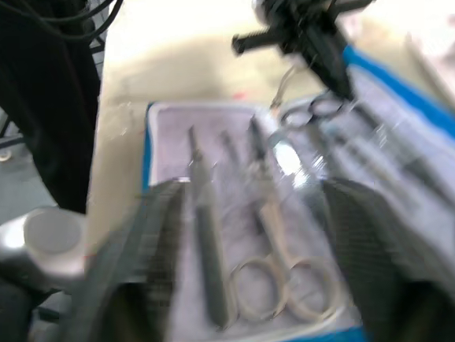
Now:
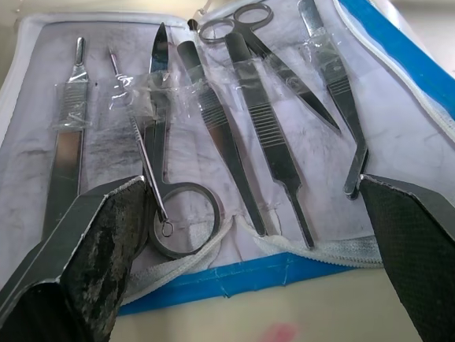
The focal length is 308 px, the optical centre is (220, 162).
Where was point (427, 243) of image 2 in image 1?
on the gripper
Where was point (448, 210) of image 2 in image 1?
on the gripper
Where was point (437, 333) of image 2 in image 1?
on the gripper
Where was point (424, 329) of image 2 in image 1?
on the gripper
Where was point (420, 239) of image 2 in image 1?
on the gripper
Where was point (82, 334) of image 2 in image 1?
on the gripper
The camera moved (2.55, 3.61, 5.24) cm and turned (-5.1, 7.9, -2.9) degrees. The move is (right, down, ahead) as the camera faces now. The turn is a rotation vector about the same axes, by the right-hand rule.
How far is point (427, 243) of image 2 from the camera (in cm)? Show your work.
In image 1: it moves with the camera, so can't triangulate
Estimated depth ≈ 6.7 cm
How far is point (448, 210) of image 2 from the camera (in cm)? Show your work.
In image 1: it moves with the camera, so can't triangulate
Estimated depth ≈ 6.7 cm
